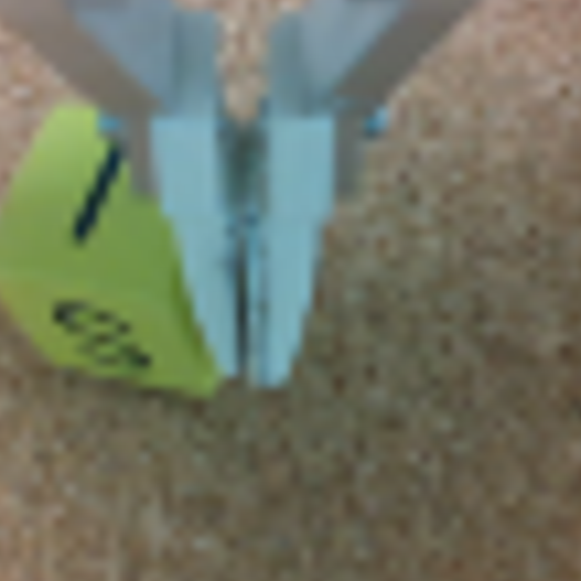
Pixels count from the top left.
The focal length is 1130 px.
Q1. camera to point column 123, row 554 distance pls
A1. approx. 7.5 inches

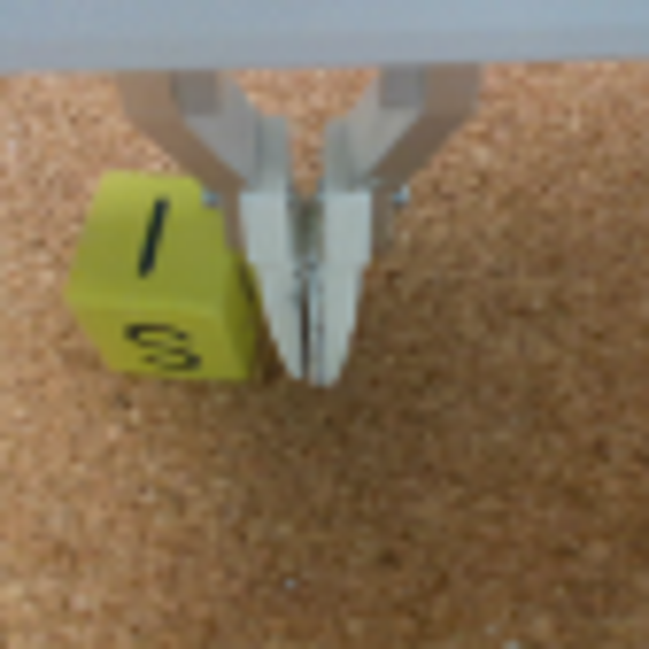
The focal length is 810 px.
Q2. camera to point column 142, row 552 distance pls
A2. approx. 7.0 inches

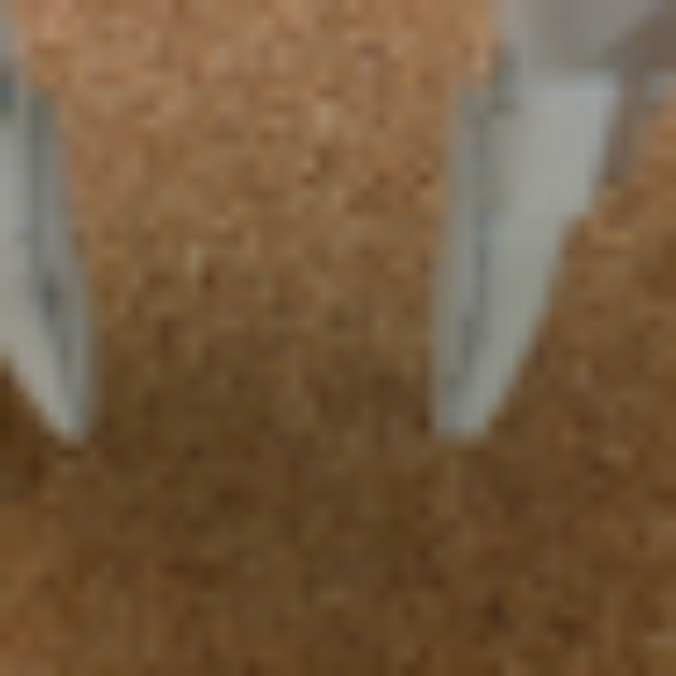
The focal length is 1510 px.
Q3. camera to point column 122, row 64 distance pls
A3. approx. 9.9 inches

